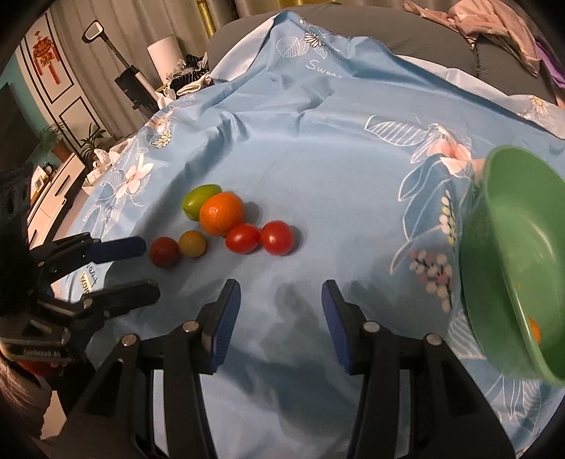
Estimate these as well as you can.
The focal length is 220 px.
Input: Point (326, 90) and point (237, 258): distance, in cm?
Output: approx 32.8 centimeters
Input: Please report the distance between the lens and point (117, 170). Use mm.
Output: About 334 millimeters from the camera.
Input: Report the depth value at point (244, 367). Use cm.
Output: The depth is 12.8 centimeters.
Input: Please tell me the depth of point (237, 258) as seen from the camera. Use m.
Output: Maybe 0.186 meters.
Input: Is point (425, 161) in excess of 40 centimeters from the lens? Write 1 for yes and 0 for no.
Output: 0
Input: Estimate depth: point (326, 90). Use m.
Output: Approximately 0.322 meters.
